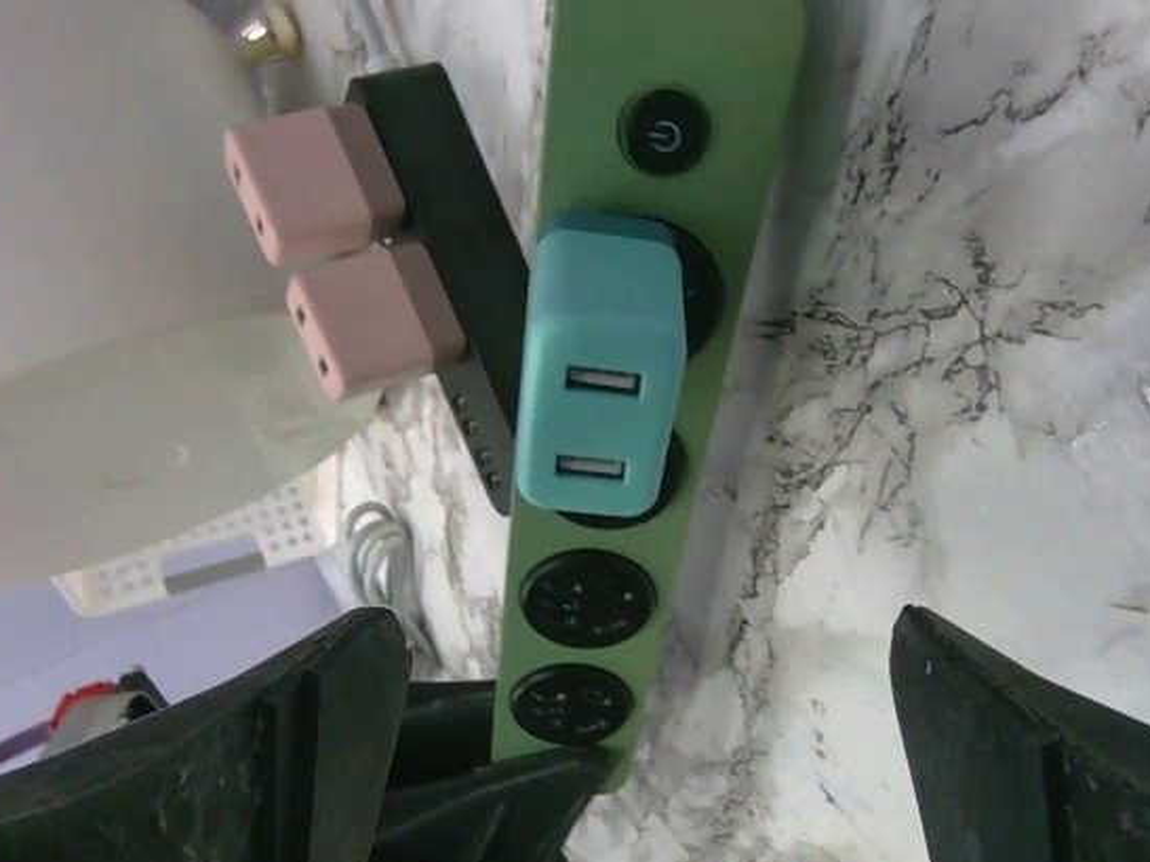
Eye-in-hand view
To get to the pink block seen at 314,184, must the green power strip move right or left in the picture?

left

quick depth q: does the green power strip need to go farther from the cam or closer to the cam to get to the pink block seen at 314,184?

farther

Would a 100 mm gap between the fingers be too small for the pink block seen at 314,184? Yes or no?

no

